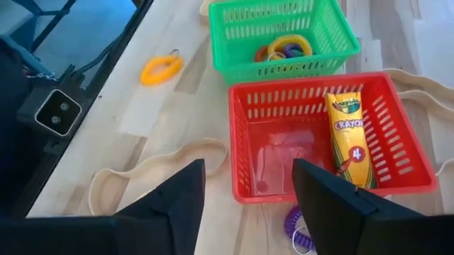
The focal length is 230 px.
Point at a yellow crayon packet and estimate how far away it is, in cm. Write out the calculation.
Location: (347, 138)
Edge pixels: (332, 143), (365, 138)
Span in the image = sqrt((365 - 332)^2 + (143 - 138)^2) = 33 px
Real span: about 2.9 cm
Depth = focal length * real span / span in the image = 230 * 2.9 / 33 = 20.2 cm
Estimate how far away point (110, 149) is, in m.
0.267
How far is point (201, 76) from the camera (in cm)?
30.7
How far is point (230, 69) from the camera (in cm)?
23.6
